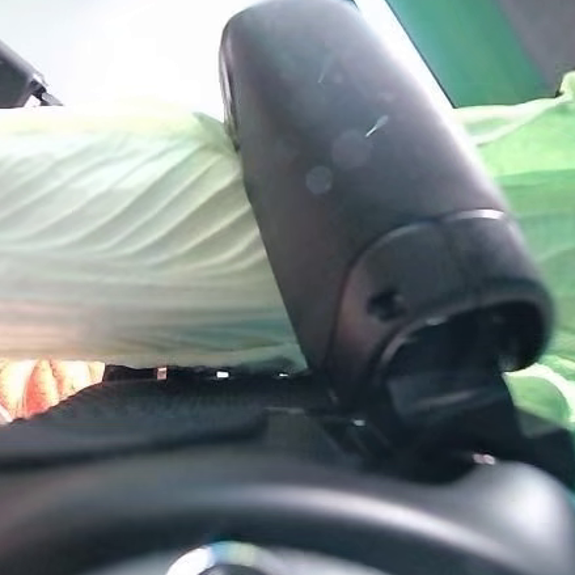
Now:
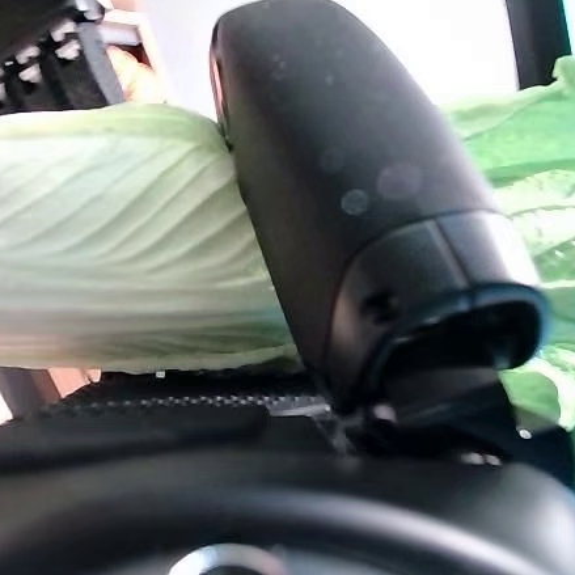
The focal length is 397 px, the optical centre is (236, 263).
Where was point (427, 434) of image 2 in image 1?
on the gripper
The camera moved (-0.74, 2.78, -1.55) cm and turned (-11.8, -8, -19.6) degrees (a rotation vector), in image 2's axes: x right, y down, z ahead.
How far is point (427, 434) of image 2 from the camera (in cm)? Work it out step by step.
Same point in image 1: it moves with the camera, so can't triangulate
Depth by eye ≈ 5.7 cm
